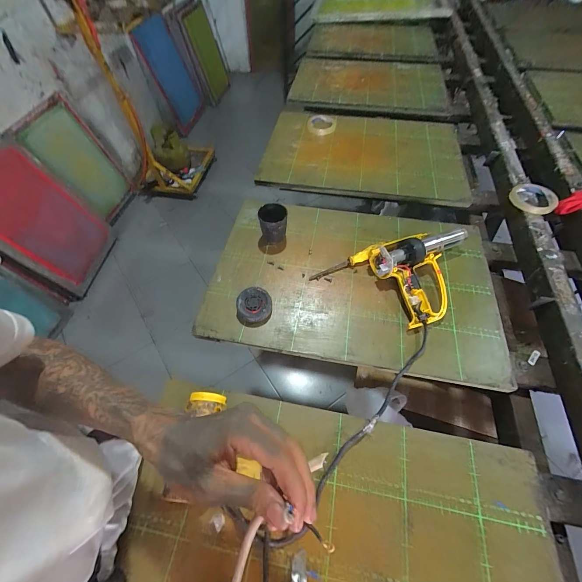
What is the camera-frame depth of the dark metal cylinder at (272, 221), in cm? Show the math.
Edge pixels: (272, 202), (272, 245)
Actual size across the line of sight: about 9.8 cm
Size in pixels = 245 - 202 = 43 px
Focal length: about 280 px
Depth = focal length * actual size / size in pixels = 280 * 9.8 / 43 = 63.8 cm
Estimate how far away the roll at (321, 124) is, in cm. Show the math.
Edge pixels: (307, 125), (335, 125)
Actual size across the line of sight: about 9.4 cm
Size in pixels = 335 - 307 = 28 px
Depth = focal length * actual size / size in pixels = 280 * 9.4 / 28 = 94.0 cm
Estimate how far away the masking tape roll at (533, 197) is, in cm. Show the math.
Edge pixels: (510, 191), (556, 207)
Actual size across the line of sight: about 11.8 cm
Size in pixels = sqrt((556 - 510)^2 + (207 - 191)^2) = 49 px
Depth = focal length * actual size / size in pixels = 280 * 11.8 / 49 = 67.4 cm
